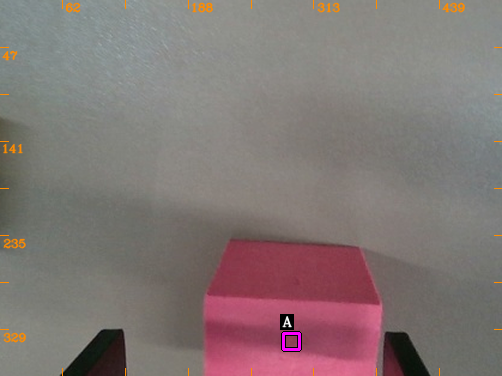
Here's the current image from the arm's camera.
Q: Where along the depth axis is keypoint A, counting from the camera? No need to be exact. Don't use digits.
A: six inches
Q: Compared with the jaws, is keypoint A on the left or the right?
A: right
